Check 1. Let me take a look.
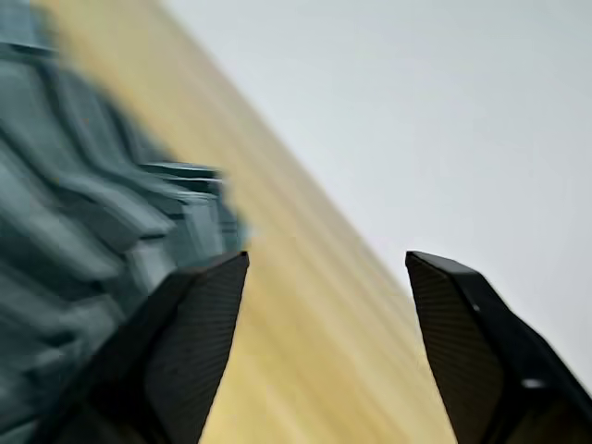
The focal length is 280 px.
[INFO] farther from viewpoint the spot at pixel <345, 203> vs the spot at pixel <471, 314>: the spot at pixel <345, 203>
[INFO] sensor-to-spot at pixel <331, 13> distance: 580 millimetres
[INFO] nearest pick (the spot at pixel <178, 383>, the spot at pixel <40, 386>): the spot at pixel <178, 383>
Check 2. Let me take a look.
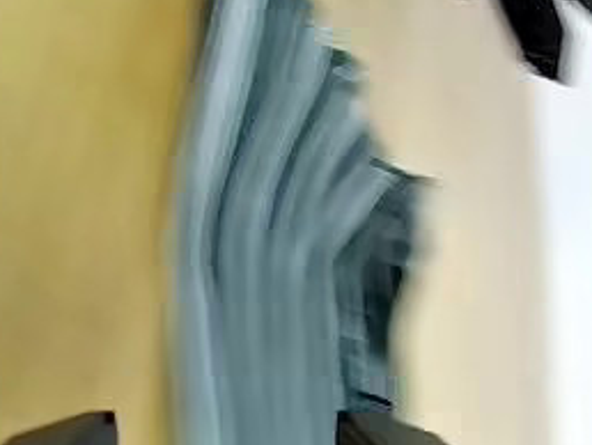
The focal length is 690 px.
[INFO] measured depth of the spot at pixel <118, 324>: 237 millimetres
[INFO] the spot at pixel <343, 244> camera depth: 375 millimetres
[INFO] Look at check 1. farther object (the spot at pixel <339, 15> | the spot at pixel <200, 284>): the spot at pixel <339, 15>
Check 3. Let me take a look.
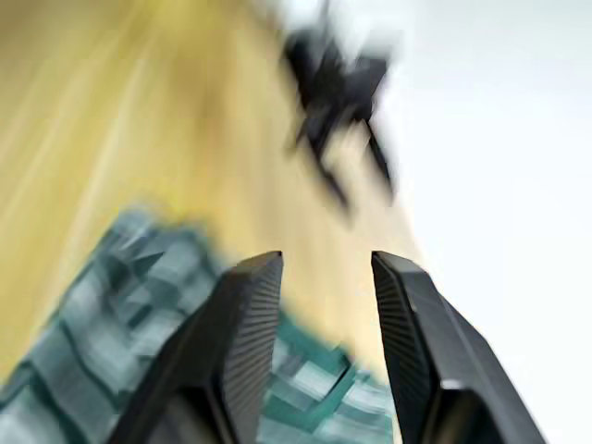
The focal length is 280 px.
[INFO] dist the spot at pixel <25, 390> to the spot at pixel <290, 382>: 196 millimetres
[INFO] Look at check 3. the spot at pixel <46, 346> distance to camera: 169 millimetres
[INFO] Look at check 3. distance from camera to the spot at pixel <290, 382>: 273 millimetres
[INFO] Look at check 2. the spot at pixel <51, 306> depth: 217 millimetres
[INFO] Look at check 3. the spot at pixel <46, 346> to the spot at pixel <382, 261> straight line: 206 millimetres
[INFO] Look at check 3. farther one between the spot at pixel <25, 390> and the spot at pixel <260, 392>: the spot at pixel <25, 390>
